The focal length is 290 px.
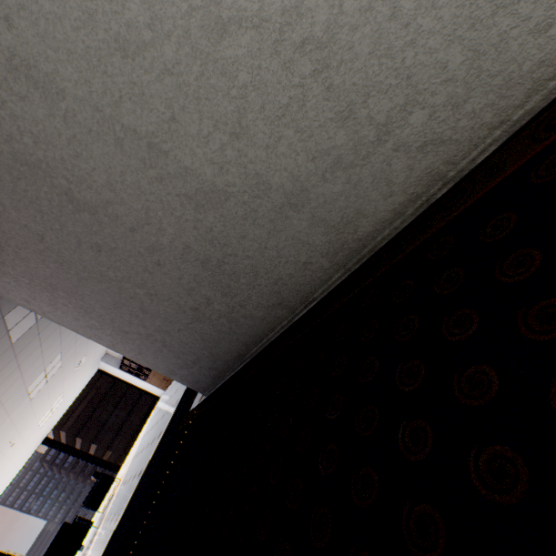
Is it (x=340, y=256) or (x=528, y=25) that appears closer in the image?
(x=528, y=25)

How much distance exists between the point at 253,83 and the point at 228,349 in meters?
2.43

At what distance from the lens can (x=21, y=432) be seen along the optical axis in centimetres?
805

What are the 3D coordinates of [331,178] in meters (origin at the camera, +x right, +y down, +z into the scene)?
(0.29, -0.54, 1.59)

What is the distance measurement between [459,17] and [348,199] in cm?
82

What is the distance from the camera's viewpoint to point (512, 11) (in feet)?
3.34

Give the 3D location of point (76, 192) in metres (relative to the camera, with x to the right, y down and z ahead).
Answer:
(-1.45, -0.62, 2.13)

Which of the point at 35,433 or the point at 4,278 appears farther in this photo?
the point at 35,433

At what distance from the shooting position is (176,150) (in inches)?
67.3

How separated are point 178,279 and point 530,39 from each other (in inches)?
97.0

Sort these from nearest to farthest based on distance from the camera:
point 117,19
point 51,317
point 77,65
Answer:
point 117,19 → point 77,65 → point 51,317

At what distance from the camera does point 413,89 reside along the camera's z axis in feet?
4.06

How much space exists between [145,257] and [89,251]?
0.55 m

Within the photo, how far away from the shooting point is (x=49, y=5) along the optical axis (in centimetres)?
138

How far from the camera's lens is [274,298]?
2359 mm

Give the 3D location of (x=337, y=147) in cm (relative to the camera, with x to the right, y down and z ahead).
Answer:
(30, -66, 147)

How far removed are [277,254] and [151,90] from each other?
3.80 feet

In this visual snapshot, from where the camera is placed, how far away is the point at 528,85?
3.72ft

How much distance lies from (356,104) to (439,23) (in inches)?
15.1

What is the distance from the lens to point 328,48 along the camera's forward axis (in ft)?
4.00

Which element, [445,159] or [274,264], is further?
[274,264]

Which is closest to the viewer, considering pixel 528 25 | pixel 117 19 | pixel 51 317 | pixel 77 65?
pixel 528 25

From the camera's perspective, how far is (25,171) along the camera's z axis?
212 cm
